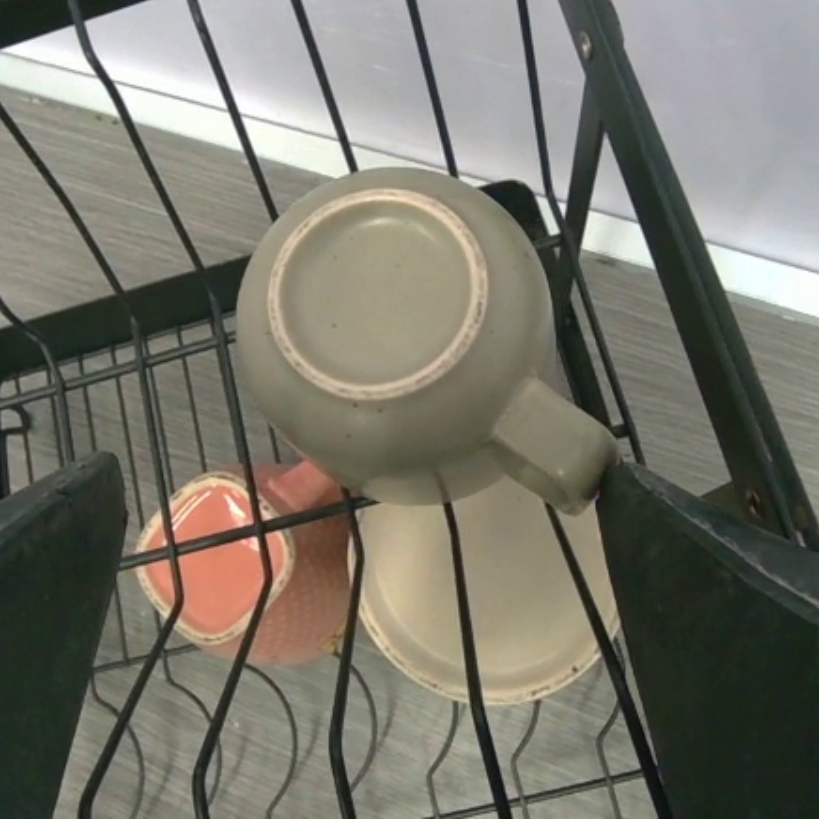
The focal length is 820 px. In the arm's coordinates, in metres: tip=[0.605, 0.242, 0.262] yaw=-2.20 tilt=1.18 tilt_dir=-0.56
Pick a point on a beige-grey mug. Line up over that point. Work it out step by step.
Beige-grey mug: at (393, 307)
Spot straight below the gripper: (358, 476)
Gap right in the image ≈ 0.009 m
Gap up in the image ≈ 0.025 m
Image right, in the arm's axes = (cos(yaw), sin(yaw)) = (cos(-2.20), sin(-2.20)) = (-0.589, -0.808)
Image up, in the arm's axes = (-sin(yaw), cos(yaw)) = (0.808, -0.589)
Move = gap right * image right + gap up * image up = 0.009 * (-0.589, -0.808) + 0.025 * (0.808, -0.589) = (0.015, -0.022) m
Target = tip + move = (0.605, 0.242) + (0.015, -0.022) = (0.620, 0.220) m
Length of the move = sqrt(0.015^2 + (-0.022)^2) = 0.027 m
Lined up already (within 0.02 m)? 0.027 >= 0.02, so no
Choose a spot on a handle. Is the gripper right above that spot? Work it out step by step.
Handle: at (553, 442)
Spot straight below the gripper: (358, 476)
Gap right in the image ≈ 0.034 m
Gap up in the image ≈ 0.004 m
Image right, in the arm's axes = (cos(yaw), sin(yaw)) = (cos(-2.20), sin(-2.20)) = (-0.589, -0.808)
Image up, in the arm's axes = (-sin(yaw), cos(yaw)) = (0.808, -0.589)
Move = gap right * image right + gap up * image up = 0.034 * (-0.589, -0.808) + 0.004 * (0.808, -0.589) = (-0.017, -0.030) m
Target = tip + move = (0.605, 0.242) + (-0.017, -0.030) = (0.588, 0.212) m
Length of the move = sqrt((-0.017)^2 + (-0.030)^2) = 0.034 m
Lined up (within 0.02 m)? 0.034 >= 0.02, so no
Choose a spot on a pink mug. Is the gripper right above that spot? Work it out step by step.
Pink mug: at (222, 570)
Spot straight below the gripper: (358, 476)
Gap right in the image ≈ -0.064 m
Gap up in the image ≈ -0.008 m
Image right, in the arm's axes = (cos(yaw), sin(yaw)) = (cos(-2.20), sin(-2.20)) = (-0.589, -0.808)
Image up, in the arm's axes = (-sin(yaw), cos(yaw)) = (0.808, -0.589)
Move = gap right * image right + gap up * image up = -0.064 * (-0.589, -0.808) + (-0.008) * (0.808, -0.589) = (0.031, 0.056) m
Target = tip + move = (0.605, 0.242) + (0.031, 0.056) = (0.636, 0.298) m
Length of the move = sqrt(0.031^2 + 0.056^2) = 0.064 m
Lined up (within 0.02 m)? 0.064 >= 0.02, so no
